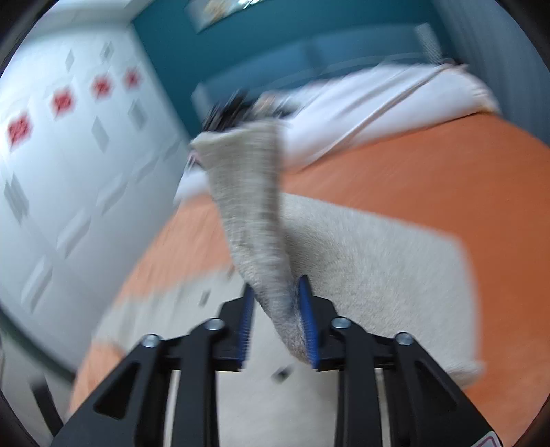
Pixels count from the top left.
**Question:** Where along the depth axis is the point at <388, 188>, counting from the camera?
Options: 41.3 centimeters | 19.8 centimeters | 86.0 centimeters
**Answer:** 41.3 centimeters

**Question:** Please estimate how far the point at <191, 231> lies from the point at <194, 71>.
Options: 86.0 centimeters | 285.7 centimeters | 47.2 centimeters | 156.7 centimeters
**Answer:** 156.7 centimeters

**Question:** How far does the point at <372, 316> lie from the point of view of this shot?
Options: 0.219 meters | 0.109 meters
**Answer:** 0.219 meters

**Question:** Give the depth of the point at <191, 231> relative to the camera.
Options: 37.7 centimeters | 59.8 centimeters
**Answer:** 59.8 centimeters

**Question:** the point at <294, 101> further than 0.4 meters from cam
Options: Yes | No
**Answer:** Yes

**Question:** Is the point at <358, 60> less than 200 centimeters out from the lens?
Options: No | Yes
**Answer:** Yes

